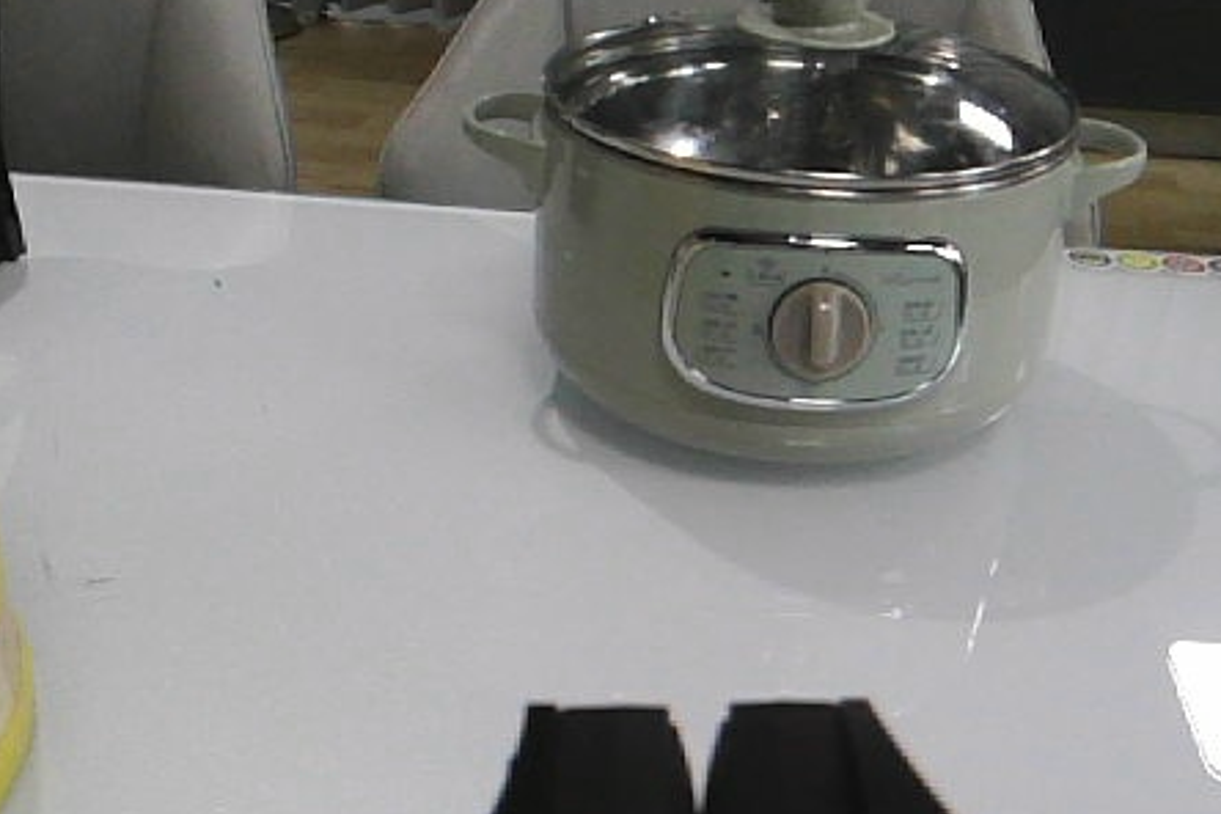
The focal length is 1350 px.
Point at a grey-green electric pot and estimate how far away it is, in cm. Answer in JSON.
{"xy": [807, 207], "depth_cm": 50.7}
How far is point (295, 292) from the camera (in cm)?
71.7
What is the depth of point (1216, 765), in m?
0.450
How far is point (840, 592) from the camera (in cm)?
51.8
